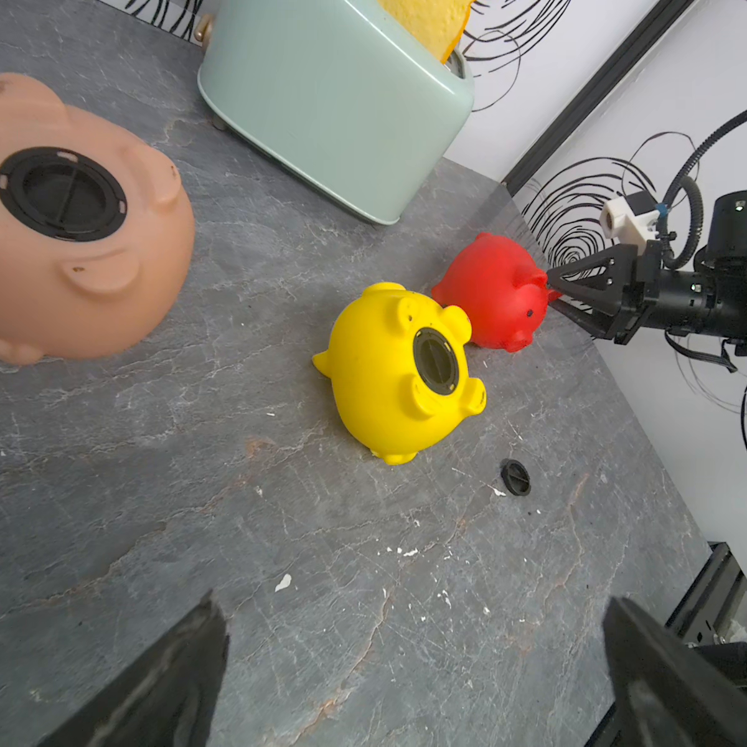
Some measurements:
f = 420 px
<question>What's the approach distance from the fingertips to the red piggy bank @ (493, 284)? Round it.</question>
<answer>Something like 35 centimeters.</answer>
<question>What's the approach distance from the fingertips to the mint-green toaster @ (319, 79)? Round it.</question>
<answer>Something like 37 centimeters.</answer>
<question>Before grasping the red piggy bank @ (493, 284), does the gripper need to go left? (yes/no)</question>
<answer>no</answer>
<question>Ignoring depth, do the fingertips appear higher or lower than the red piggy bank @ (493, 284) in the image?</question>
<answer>In the image, the fingertips appear lower than the red piggy bank @ (493, 284).</answer>
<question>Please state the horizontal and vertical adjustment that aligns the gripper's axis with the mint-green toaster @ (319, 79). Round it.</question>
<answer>You'd move 8 centimeters left and 14 centimeters up.</answer>
